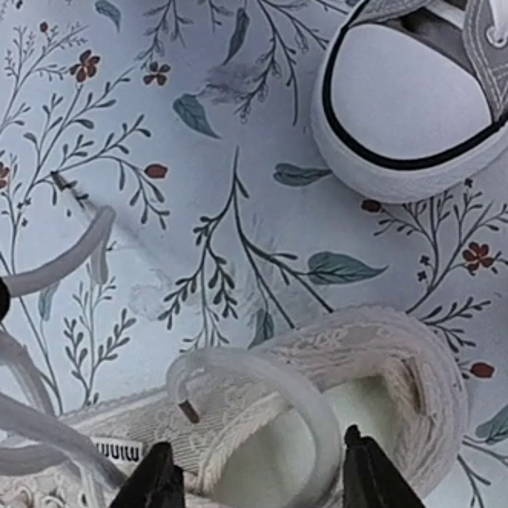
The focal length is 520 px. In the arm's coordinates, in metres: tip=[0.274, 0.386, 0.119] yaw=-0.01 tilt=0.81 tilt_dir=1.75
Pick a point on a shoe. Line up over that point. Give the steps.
Shoe: at (425, 91)
Going straight down, the gripper lands at: (292, 437)
Offset right in the image: about 0.052 m
Offset up in the image: about 0.114 m
Image right, in the arm's axes = (cos(yaw), sin(yaw)) = (cos(-0.01), sin(-0.01)) = (1.000, -0.010)
Image up, in the arm's axes = (-sin(yaw), cos(yaw)) = (0.010, 1.000)
Move = offset right * image right + offset up * image up = 0.052 * (1.000, -0.010) + 0.114 * (0.010, 1.000) = (0.053, 0.113) m
New position = tip + move = (0.274, 0.386) + (0.053, 0.113) = (0.327, 0.499) m
Distance to move = sqrt(0.053^2 + 0.113^2) = 0.125 m
Already lined up (within 0.02 m)? 0.125 >= 0.02, so no
